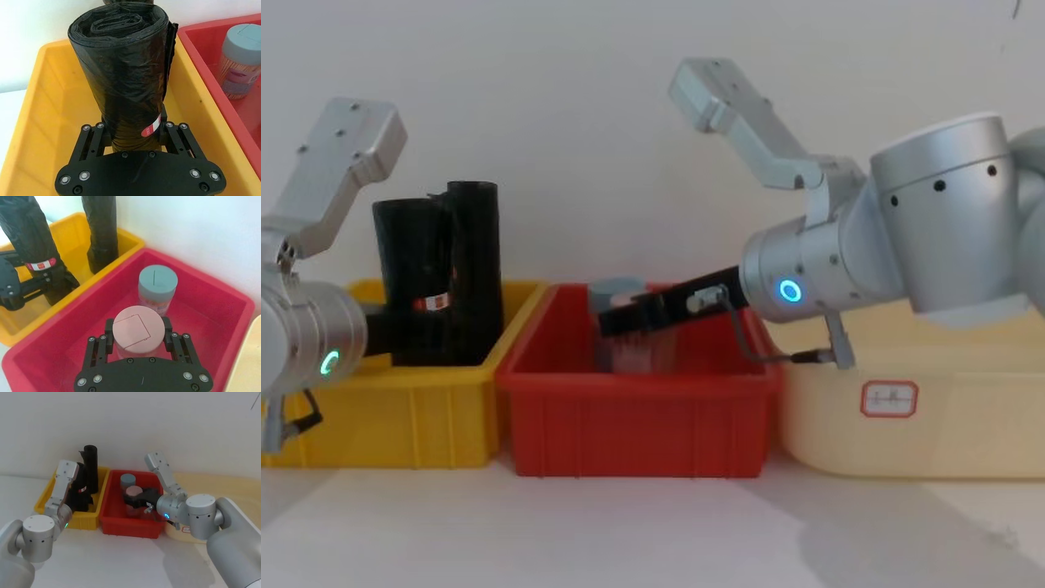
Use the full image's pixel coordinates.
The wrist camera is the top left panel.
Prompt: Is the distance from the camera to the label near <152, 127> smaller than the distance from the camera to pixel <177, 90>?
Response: yes

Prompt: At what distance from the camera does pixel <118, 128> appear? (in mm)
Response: 136 millimetres

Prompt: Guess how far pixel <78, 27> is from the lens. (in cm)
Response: 9.8 centimetres

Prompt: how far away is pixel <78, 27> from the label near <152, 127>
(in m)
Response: 0.086 metres

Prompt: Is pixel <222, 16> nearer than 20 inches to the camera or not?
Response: yes

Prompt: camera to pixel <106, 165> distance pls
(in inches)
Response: 4.2 inches

